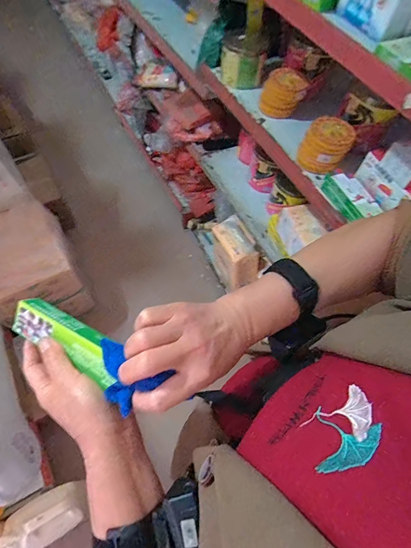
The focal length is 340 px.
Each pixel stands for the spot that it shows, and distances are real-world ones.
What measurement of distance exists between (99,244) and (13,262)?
1.981 ft

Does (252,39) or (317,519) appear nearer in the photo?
(317,519)

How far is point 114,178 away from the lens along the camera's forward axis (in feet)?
6.233

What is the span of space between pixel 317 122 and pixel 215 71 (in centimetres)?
40.7

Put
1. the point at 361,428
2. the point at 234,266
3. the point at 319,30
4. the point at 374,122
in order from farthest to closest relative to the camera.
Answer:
the point at 234,266, the point at 374,122, the point at 319,30, the point at 361,428

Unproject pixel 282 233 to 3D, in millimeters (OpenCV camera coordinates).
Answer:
(239, -125, 1045)

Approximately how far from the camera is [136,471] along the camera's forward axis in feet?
1.020

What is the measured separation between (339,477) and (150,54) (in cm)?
179.2

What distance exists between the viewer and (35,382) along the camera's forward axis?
347 millimetres

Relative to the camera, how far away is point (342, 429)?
0.248 meters

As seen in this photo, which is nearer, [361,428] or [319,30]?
[361,428]

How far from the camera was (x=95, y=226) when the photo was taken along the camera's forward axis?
5.657ft

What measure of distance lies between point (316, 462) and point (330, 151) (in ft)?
2.475

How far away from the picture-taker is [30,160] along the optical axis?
1594 mm

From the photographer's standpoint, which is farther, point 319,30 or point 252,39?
point 252,39

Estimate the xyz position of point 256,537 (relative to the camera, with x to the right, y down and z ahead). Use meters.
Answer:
(0.030, 0.157, 0.200)

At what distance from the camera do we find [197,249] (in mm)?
1618

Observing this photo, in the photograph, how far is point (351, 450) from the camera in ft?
0.763

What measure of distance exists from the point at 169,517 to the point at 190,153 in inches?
51.58

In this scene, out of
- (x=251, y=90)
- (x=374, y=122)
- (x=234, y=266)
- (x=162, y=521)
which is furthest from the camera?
(x=234, y=266)

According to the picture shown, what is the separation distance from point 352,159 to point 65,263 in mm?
913

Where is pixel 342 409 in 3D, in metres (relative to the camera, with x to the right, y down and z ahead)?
(0.106, 0.105, 0.260)

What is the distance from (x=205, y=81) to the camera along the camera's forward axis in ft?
3.592
